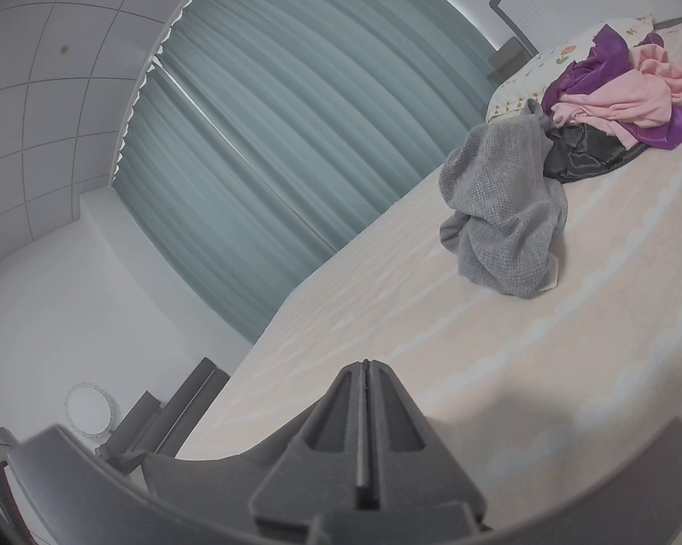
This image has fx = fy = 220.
What's the range from the camera to the surface at x=561, y=277? 138 mm
How far are the surface at x=220, y=348 and the surface at x=523, y=96 from each other? 2945 mm
What depth does the camera see the surface at x=522, y=83 at? 425 mm
Between the surface at x=285, y=189 and the surface at x=268, y=377, what's closest to the camera? The surface at x=268, y=377
